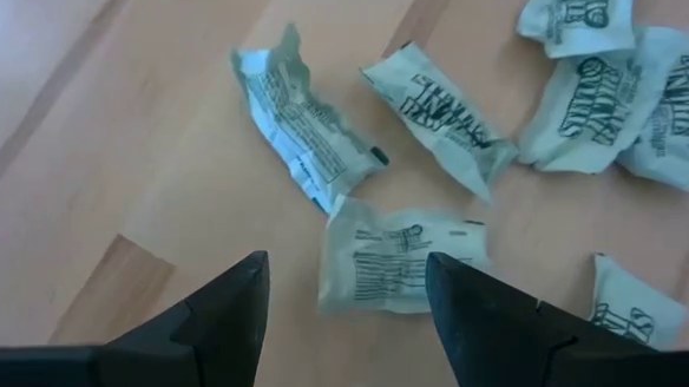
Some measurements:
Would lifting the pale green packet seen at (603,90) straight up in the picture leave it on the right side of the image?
yes
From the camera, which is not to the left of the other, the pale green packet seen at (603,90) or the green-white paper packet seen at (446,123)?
the pale green packet
